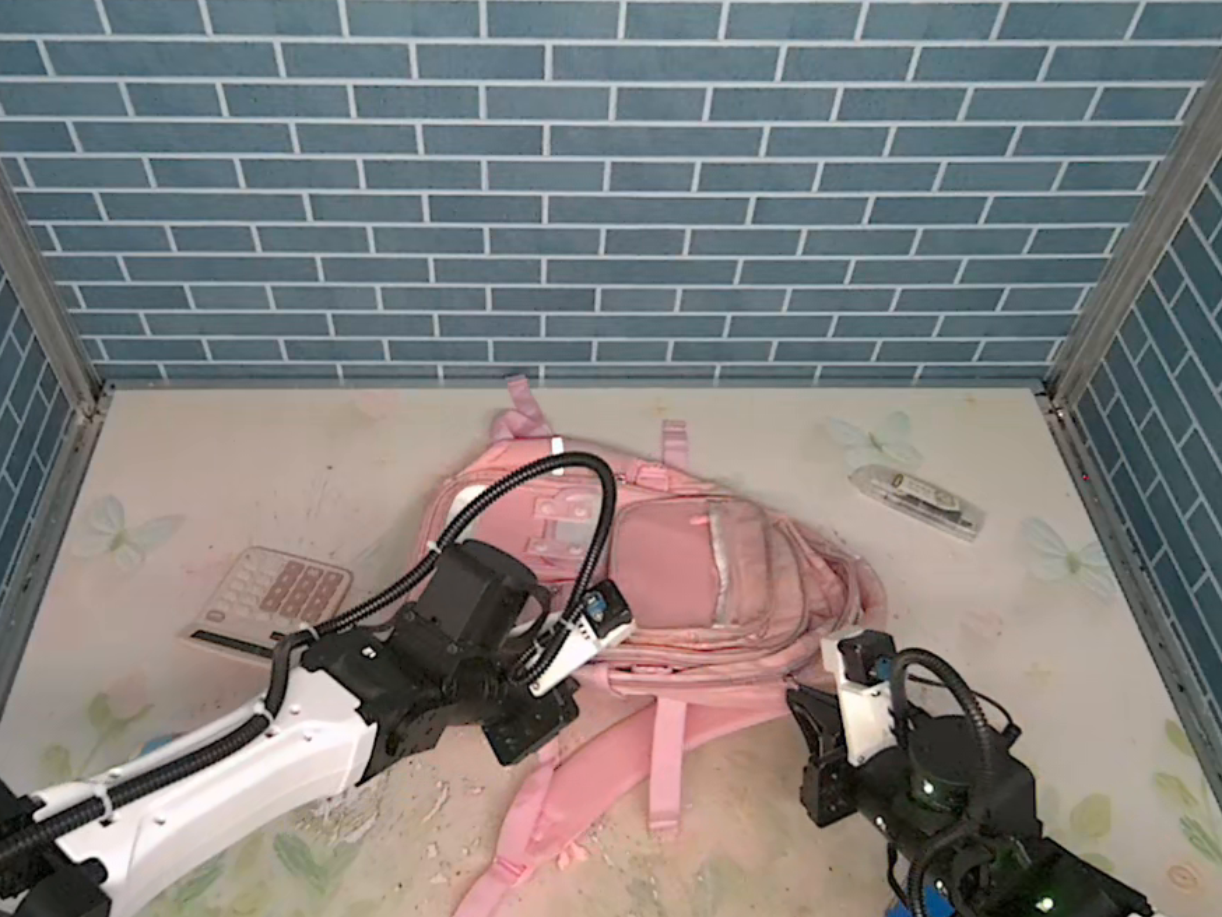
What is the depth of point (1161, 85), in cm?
98.7
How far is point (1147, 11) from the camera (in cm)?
92.7
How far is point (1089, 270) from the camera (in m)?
1.154
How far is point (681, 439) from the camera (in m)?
1.193
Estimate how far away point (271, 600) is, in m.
1.014
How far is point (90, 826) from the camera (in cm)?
45.5
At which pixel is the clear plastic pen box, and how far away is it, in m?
(931, 503), 1.114 m
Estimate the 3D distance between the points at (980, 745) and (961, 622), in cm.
49.3
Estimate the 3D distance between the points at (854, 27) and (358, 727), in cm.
76.5
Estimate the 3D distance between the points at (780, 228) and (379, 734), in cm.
74.3
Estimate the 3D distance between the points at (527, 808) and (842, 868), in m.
0.273
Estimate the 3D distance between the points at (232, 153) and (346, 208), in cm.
12.3
